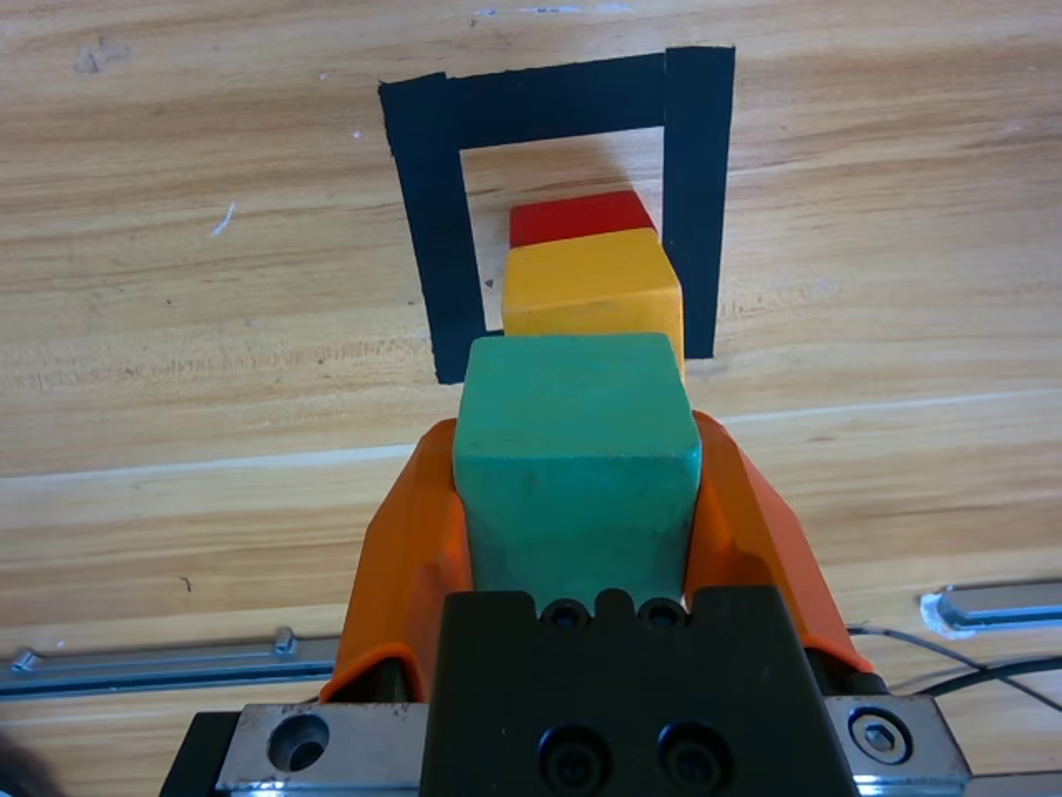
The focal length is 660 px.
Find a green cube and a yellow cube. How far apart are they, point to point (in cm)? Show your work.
Green cube: at (576, 447), depth ≈ 10.8 cm
Yellow cube: at (609, 283), depth ≈ 14.6 cm
Difference in the image plane ≈ 3.6 cm
Depth difference = 14.6 - 10.8 = 3.8 cm
Distance = √(difference in the image plane² + depth difference²) = √(3.6² + 3.8²) = 5.2 cm
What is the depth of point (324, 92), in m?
0.189
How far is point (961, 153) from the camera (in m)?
0.201
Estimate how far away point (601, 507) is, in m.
0.111
